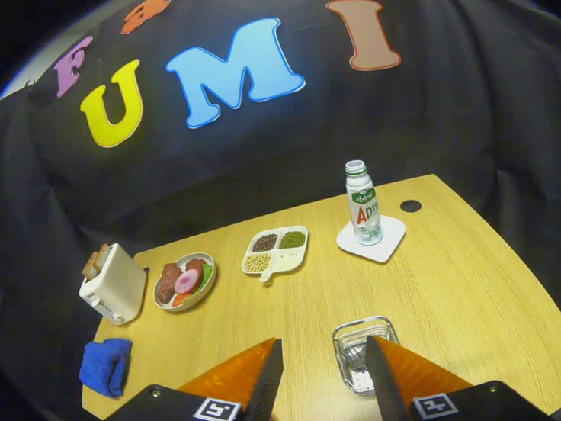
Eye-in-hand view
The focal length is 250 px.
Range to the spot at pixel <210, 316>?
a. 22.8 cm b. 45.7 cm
b
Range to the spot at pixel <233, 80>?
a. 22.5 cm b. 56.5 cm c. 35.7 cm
b
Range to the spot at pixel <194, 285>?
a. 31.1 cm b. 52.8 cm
b
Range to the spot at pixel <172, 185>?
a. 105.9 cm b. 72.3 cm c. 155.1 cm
b
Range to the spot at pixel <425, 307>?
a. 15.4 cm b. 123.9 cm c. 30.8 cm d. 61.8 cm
c
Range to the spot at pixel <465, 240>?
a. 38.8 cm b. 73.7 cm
a
